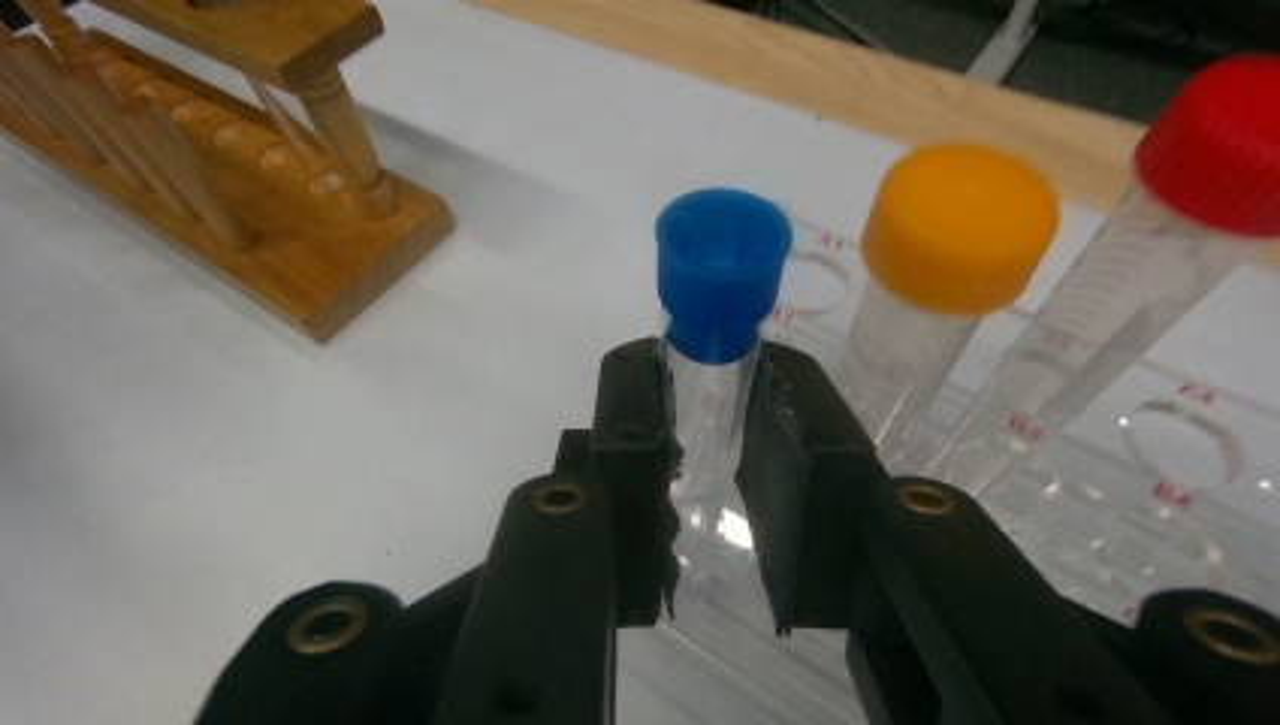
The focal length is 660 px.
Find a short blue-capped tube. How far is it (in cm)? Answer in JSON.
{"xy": [723, 231], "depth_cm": 6.5}
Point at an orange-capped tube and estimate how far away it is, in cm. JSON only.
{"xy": [961, 222], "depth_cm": 7.5}
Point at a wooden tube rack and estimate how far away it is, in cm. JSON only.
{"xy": [270, 194], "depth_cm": 24.4}
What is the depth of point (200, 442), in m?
0.20
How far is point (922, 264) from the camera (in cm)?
7.8
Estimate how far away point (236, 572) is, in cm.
17.8
